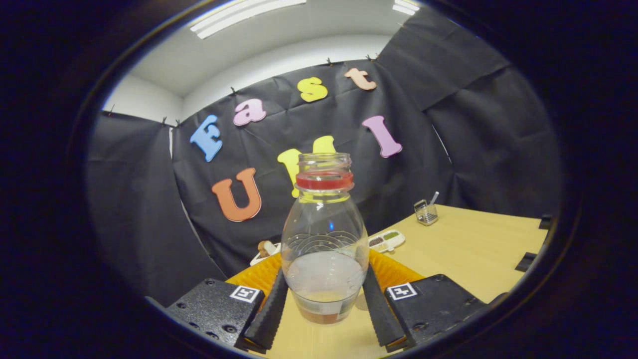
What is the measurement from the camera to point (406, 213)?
0.853m

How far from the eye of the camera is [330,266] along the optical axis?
82mm

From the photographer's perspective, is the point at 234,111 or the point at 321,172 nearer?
the point at 321,172

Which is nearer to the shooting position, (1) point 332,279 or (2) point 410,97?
(1) point 332,279

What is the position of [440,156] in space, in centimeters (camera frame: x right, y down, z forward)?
(81.1, -19.8, 87.8)

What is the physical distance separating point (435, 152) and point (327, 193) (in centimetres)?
111.8

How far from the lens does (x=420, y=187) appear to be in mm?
873

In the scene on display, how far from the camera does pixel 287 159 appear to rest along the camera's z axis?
0.863 metres

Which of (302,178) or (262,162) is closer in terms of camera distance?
(302,178)

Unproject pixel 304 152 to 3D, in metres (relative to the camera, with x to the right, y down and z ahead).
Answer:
(-0.105, -0.187, 0.873)

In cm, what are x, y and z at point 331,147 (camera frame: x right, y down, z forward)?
(4.5, -22.1, 88.2)

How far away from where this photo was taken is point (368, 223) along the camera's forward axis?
83.6 cm

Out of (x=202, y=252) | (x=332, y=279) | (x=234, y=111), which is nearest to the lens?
(x=332, y=279)

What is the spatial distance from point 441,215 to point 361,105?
0.874 meters

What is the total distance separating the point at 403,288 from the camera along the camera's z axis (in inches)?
2.37

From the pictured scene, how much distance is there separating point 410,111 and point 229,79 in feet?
5.106

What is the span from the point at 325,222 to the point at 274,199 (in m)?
0.793

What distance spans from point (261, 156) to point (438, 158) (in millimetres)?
1134

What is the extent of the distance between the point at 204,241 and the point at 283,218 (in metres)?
0.601

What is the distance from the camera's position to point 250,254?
0.776m

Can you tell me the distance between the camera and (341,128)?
896mm

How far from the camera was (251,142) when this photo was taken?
2.801 feet

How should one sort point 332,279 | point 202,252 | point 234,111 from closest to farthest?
point 332,279 → point 202,252 → point 234,111
